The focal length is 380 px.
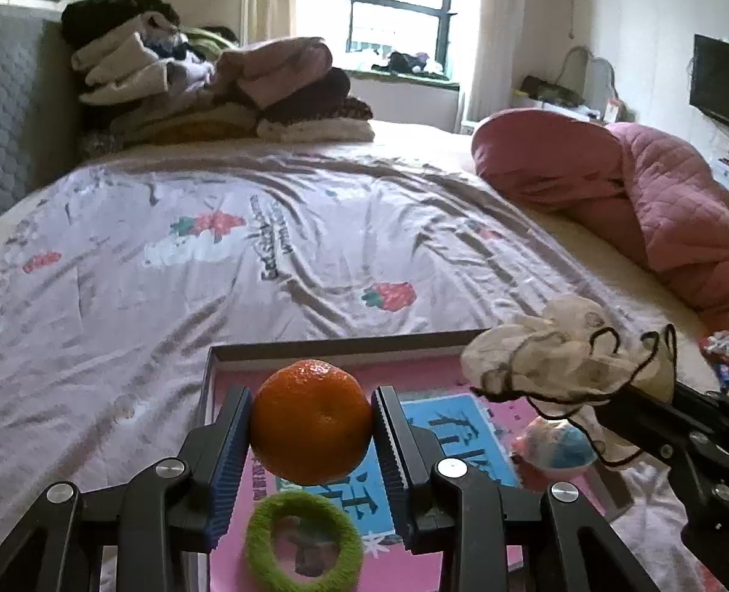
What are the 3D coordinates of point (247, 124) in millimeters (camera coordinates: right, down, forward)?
(-356, -548, 1075)

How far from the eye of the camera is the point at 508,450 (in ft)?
0.923

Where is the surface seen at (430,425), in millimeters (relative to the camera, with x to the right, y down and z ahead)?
(56, 106, 298)

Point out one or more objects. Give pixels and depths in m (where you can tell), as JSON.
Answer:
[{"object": "lilac strawberry-print sheet", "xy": [174, 270], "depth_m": 0.426}, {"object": "pouch", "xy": [562, 362], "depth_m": 0.114}, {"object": "pink quilt", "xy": [648, 202]}, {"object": "pink-bottomed tray", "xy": [346, 345], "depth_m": 0.341}, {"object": "green hair ring", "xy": [303, 547]}]

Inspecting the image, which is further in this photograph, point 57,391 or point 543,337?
point 57,391

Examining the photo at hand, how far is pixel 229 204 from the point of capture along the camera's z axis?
1.956ft

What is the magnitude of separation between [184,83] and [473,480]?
1290 millimetres

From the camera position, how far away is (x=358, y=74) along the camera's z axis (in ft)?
8.156

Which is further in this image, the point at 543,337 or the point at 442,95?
the point at 442,95

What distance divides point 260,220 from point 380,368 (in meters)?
0.332

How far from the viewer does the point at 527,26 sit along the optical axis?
2389 mm

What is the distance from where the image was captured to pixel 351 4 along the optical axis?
104.51 inches

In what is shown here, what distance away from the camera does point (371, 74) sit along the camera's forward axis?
2.505 meters

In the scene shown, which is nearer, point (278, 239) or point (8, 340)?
point (8, 340)

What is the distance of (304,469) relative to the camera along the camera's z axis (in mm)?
101

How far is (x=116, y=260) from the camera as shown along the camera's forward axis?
42.5cm

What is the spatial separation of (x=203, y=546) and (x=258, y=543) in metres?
0.153

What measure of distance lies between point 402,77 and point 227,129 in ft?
6.667
